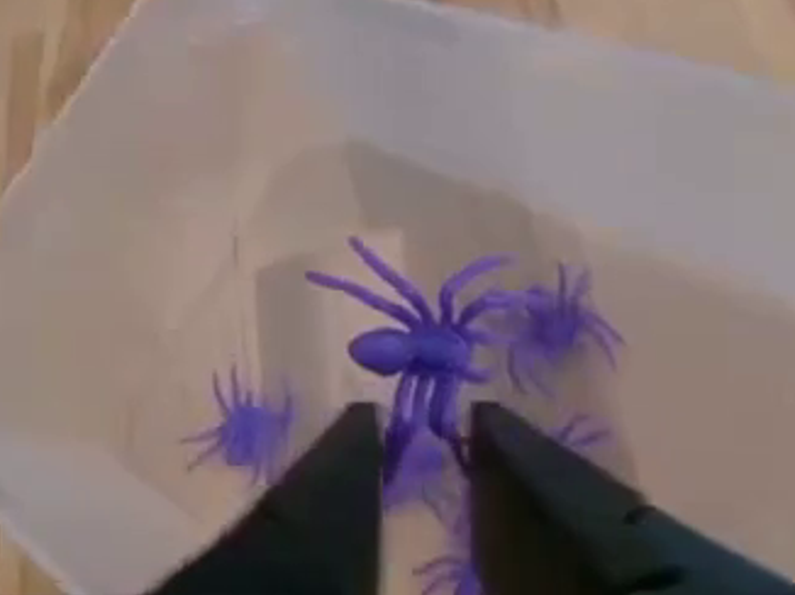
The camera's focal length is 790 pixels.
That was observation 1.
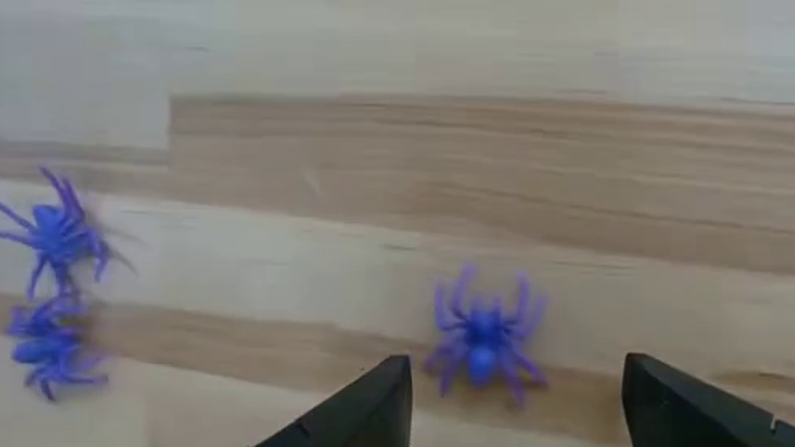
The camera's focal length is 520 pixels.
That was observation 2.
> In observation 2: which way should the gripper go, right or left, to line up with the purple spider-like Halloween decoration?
left
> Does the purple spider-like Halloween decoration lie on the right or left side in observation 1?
right
